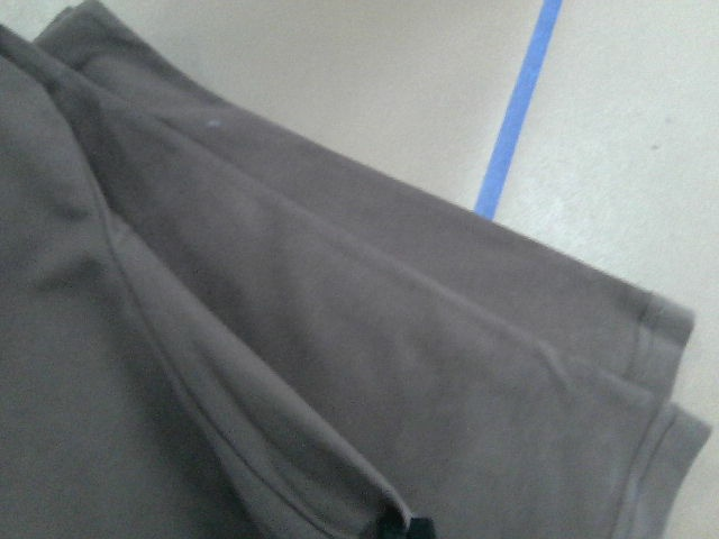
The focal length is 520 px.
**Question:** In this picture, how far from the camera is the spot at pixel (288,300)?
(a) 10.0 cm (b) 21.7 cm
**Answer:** (b) 21.7 cm

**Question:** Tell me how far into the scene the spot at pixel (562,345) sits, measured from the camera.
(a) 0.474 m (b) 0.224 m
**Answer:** (b) 0.224 m

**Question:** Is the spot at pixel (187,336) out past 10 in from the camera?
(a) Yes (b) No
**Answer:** (b) No

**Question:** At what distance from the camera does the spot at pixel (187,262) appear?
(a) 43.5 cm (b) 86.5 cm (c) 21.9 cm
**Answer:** (c) 21.9 cm

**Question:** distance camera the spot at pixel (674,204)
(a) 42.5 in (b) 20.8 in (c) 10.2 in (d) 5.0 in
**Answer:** (c) 10.2 in

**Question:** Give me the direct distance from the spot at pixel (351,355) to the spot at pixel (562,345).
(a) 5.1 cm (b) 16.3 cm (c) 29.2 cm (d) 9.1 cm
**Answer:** (d) 9.1 cm

